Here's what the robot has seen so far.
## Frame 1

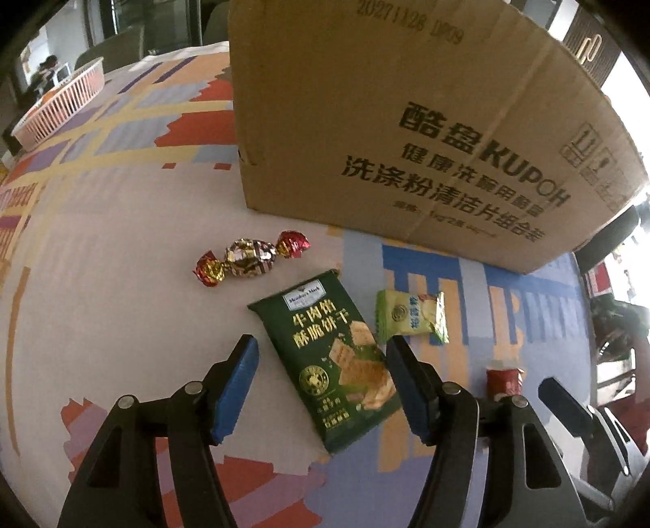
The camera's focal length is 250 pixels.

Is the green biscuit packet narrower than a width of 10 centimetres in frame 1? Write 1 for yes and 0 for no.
1
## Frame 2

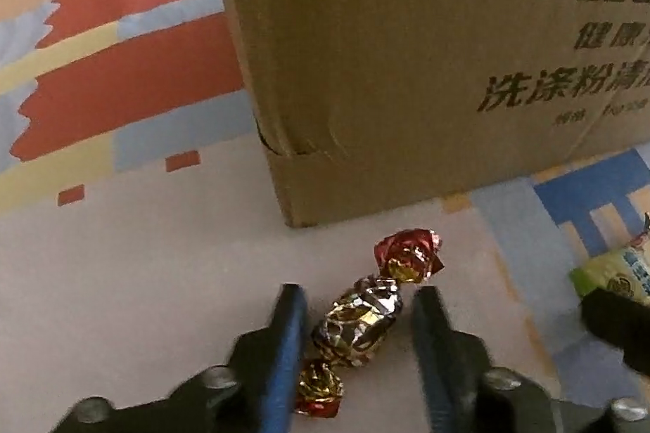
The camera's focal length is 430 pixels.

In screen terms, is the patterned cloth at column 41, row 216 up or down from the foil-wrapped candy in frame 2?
Up.
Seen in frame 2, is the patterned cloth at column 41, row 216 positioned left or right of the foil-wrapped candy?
Left.
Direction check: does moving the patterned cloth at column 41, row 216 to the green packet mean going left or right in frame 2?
Right.
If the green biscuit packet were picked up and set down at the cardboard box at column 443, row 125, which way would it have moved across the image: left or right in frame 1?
Right.
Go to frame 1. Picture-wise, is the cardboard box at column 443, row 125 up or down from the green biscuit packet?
Up.
